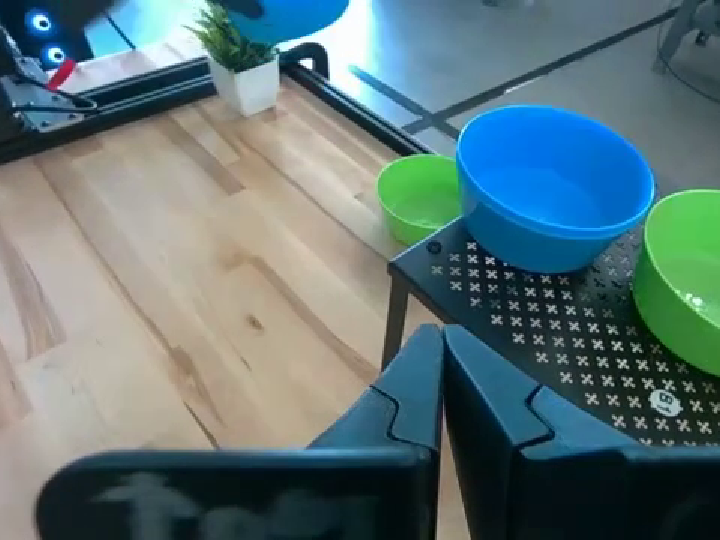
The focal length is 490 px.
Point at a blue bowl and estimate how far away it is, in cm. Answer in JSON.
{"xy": [555, 179], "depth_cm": 34.5}
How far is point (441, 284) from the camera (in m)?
0.292
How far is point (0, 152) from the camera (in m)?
0.548
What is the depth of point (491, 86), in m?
2.449
